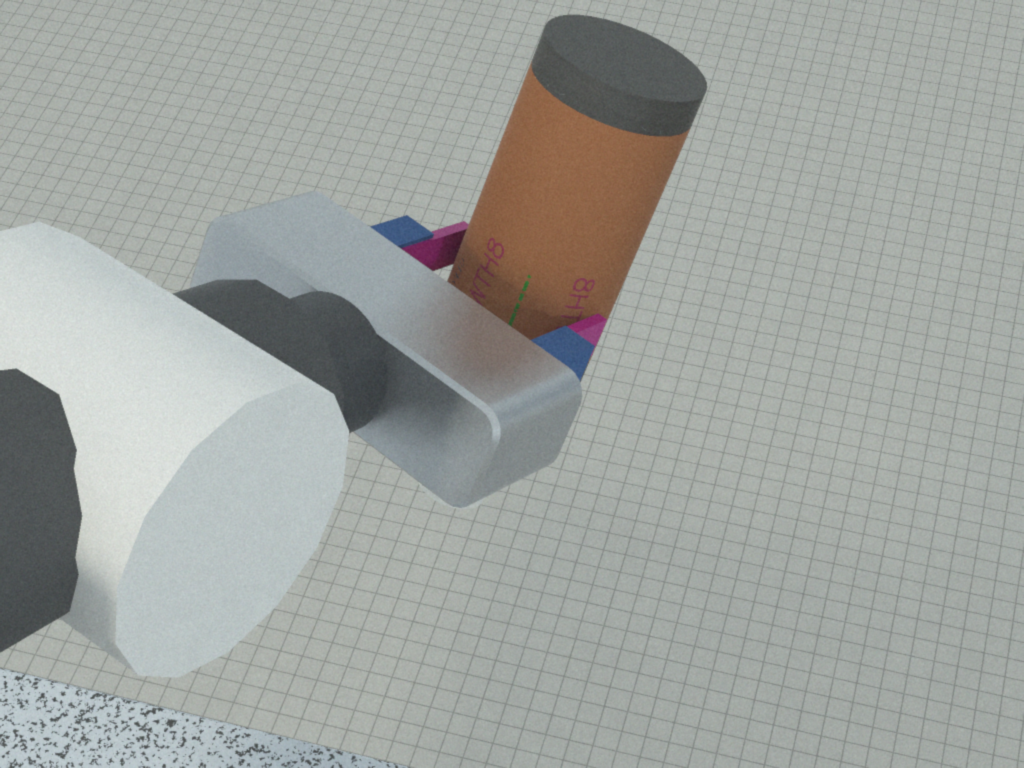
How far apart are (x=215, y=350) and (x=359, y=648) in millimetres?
1541

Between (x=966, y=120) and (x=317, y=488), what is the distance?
2.151 metres

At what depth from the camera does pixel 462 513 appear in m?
2.277

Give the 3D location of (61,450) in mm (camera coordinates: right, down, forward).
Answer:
(-130, 19, 619)

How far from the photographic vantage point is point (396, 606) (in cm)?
219.5

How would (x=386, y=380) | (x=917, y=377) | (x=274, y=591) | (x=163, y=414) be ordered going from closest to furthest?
(x=163, y=414) < (x=274, y=591) < (x=386, y=380) < (x=917, y=377)

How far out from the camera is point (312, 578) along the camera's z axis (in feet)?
7.278

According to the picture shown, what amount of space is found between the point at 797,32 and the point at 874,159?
10.21 inches

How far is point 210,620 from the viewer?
66.8 cm

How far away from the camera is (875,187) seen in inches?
103.20

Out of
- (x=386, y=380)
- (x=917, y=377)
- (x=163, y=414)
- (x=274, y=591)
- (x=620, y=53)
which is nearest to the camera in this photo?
(x=163, y=414)

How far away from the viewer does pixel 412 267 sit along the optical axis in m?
0.798

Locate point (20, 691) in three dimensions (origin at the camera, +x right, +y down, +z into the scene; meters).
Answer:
(-0.244, 0.153, 1.064)

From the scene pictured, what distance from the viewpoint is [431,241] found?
85.1 centimetres

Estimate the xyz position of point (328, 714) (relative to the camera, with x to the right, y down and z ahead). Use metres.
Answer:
(-0.181, 0.325, 2.107)

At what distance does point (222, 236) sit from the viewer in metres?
0.784

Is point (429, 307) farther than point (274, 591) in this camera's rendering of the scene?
Yes

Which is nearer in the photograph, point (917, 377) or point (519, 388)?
point (519, 388)

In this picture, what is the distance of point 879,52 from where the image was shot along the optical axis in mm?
2795

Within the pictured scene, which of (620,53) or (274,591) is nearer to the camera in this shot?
(274,591)

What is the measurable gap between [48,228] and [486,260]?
20.5cm

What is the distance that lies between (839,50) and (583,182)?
2062 mm

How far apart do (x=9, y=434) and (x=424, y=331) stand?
0.623ft
